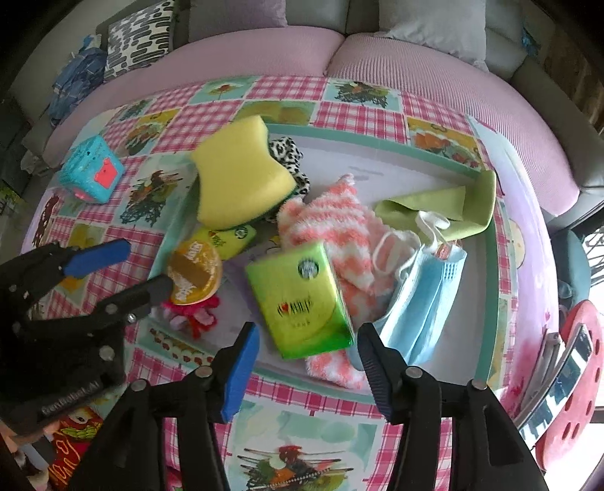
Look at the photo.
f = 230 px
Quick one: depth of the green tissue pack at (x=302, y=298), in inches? 4.9 in.
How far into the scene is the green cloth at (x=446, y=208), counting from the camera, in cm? 18.8 cm.
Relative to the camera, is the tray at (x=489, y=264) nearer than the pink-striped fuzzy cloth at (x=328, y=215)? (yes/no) No.
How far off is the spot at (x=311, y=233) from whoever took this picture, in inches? 5.3 in.
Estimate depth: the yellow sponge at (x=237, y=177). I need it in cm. 16.0 cm.
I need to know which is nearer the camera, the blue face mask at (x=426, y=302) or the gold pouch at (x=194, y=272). The blue face mask.
